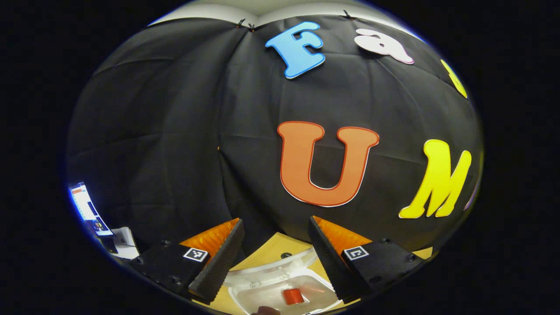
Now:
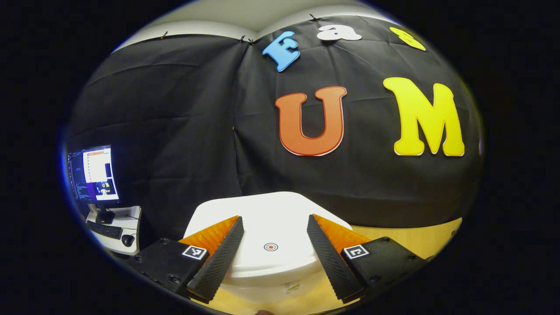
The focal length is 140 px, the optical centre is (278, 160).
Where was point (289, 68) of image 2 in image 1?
[304, 76]
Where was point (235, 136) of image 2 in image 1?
[220, 157]
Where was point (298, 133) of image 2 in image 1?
[304, 178]
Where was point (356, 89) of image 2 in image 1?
[389, 139]
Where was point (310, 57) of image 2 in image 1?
[339, 69]
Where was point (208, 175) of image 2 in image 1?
[193, 203]
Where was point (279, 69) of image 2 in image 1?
[288, 75]
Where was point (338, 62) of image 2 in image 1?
[379, 90]
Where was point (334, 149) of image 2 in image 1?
[342, 204]
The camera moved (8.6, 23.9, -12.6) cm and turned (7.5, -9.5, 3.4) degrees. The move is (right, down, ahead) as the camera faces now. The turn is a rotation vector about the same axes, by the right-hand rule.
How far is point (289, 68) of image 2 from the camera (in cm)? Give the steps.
Same point in image 1: (304, 76)
Lens distortion: too large to triangulate
Estimated depth ≈ 55.7 cm
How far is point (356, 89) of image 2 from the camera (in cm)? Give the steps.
Same point in image 1: (389, 139)
Lens distortion: too large to triangulate
Estimated depth ≈ 37.9 cm
